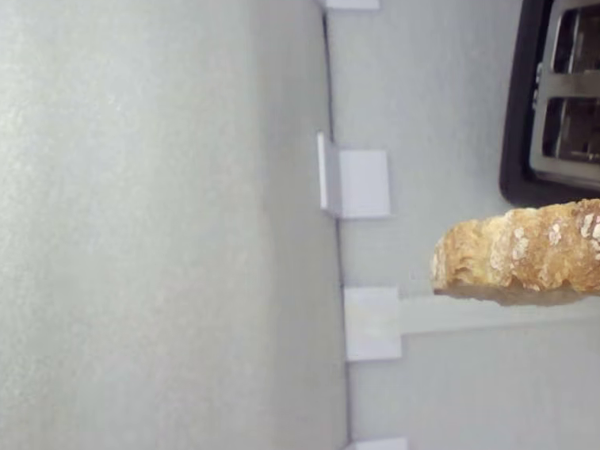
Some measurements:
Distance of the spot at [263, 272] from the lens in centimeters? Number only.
47.0
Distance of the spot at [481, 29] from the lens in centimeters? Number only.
68.0
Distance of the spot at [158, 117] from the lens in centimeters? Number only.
43.6
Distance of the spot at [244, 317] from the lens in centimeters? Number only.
44.8
